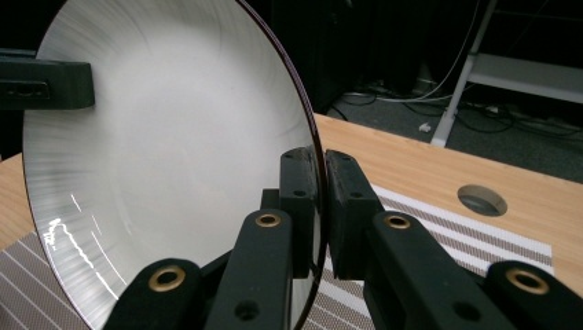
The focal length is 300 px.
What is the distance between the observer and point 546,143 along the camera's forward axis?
150.2 centimetres

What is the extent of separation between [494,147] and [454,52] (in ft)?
1.979

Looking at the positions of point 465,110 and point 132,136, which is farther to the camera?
point 465,110

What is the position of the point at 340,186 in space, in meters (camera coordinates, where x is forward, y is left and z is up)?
(0.083, -0.014, -0.006)

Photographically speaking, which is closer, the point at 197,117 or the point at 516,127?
the point at 197,117

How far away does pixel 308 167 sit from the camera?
9.5cm

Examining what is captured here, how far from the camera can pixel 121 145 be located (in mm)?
169

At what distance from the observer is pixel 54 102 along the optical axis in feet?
0.489

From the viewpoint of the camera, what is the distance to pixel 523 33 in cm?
145.4

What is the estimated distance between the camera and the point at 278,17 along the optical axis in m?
1.362

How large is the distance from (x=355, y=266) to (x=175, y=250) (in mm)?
119

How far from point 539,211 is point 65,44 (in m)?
0.426

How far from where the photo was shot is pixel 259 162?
12.8cm

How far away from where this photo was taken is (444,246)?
11.04 inches

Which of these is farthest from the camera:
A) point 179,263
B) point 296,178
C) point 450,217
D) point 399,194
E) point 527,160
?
point 527,160

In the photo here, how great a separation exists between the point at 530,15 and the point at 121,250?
185.0cm

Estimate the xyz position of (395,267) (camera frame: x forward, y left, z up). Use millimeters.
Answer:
(59, -21, -20)

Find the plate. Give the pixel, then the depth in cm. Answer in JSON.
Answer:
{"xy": [165, 153], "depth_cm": 16.1}
